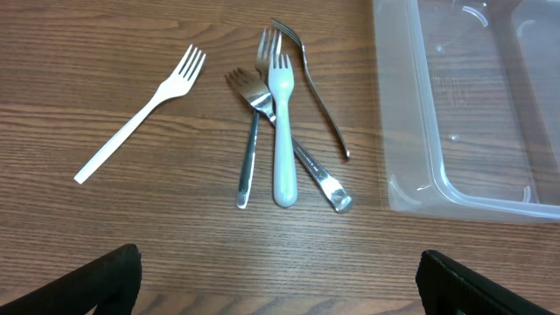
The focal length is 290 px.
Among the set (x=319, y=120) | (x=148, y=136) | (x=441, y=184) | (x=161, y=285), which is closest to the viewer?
(x=441, y=184)

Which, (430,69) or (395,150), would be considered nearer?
(395,150)

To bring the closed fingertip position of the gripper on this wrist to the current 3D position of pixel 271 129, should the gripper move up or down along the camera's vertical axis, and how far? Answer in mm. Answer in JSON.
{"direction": "up", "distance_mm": 62}

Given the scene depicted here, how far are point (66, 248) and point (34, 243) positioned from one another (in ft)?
0.084

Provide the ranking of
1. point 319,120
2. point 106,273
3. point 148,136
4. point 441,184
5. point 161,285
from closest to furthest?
point 106,273 → point 441,184 → point 161,285 → point 148,136 → point 319,120

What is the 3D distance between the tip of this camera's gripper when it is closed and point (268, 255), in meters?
0.160

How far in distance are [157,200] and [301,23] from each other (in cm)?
25.9

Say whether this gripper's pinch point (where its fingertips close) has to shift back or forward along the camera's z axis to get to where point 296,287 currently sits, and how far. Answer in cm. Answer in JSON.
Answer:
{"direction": "forward", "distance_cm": 14.5}

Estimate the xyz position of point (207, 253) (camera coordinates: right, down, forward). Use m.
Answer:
(-0.062, 0.081, 0.243)

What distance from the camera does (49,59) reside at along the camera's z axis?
0.964 feet

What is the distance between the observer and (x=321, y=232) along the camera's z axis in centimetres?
25.8

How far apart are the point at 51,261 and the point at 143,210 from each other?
79 mm

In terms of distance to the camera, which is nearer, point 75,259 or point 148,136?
point 75,259

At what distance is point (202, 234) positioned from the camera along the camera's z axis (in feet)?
0.813

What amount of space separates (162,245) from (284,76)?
0.634 ft

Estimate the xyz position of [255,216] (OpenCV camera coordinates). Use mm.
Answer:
(-23, 53, 258)

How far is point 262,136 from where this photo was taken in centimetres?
28.6

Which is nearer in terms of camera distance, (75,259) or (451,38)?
(75,259)

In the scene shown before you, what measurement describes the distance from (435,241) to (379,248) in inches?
2.19

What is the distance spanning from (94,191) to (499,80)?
1.496 feet

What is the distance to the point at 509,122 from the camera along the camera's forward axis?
32.0cm

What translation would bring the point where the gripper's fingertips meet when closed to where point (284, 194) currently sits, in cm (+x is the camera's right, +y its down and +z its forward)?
(0.5, -0.1, 16.3)

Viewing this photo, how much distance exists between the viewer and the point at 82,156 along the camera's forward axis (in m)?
0.261

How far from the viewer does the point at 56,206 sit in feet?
0.801

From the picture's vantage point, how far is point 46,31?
0.305 meters

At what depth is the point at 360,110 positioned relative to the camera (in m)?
0.308

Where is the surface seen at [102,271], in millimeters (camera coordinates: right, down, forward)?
(-47, 30, 75)
